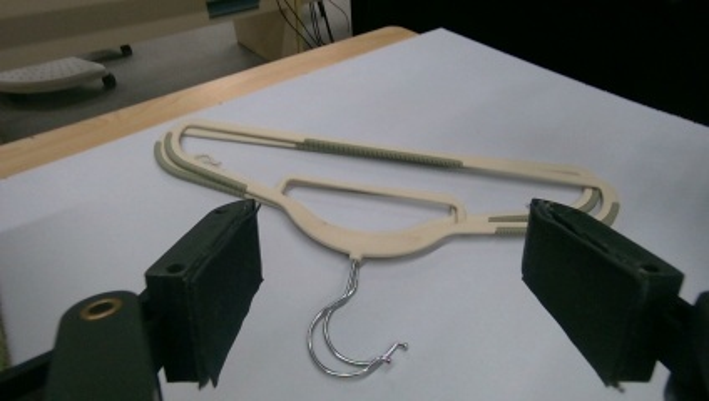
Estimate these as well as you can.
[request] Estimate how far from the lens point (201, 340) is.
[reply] It's 6.7 cm away.
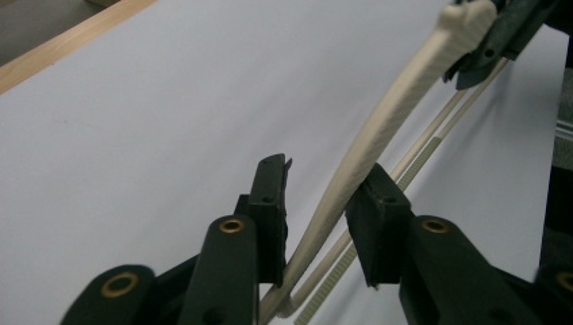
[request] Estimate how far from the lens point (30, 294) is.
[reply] It's 19.3 cm away.
